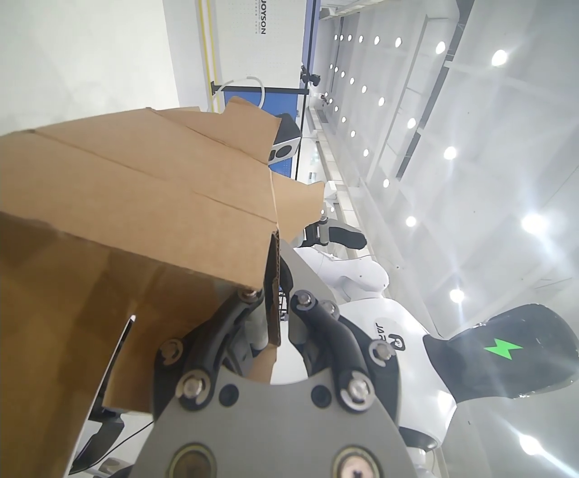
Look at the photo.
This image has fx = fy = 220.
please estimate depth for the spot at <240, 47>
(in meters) Around 2.279 meters
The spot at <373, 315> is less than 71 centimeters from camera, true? Yes
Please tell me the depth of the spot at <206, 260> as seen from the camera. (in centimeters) Around 7.8 centimeters
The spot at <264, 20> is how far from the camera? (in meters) Around 2.106 meters
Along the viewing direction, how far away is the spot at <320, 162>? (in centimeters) Around 702.6 centimeters
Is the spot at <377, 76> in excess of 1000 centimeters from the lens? No
